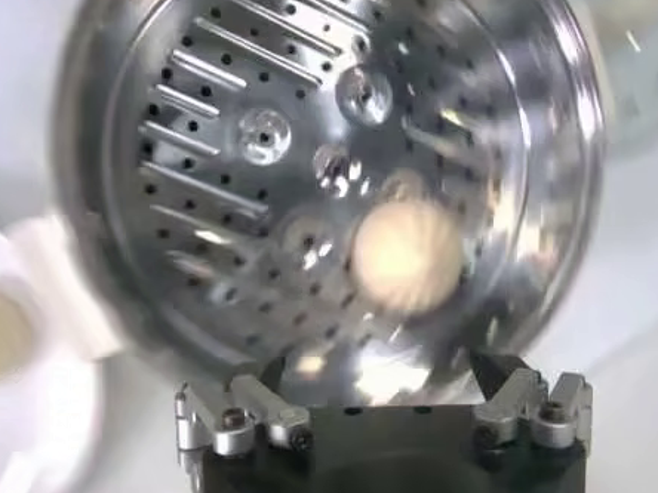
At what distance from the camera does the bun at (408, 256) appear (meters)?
About 0.286 meters from the camera.
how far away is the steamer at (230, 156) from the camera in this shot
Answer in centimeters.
Estimated at 31.5 centimeters.
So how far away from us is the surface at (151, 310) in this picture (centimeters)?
The surface at (151, 310) sits about 30.3 centimeters away.
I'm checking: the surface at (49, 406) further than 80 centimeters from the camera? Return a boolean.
false
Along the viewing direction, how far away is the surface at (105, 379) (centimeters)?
That's 45.8 centimeters.
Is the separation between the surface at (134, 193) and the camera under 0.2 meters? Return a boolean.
false
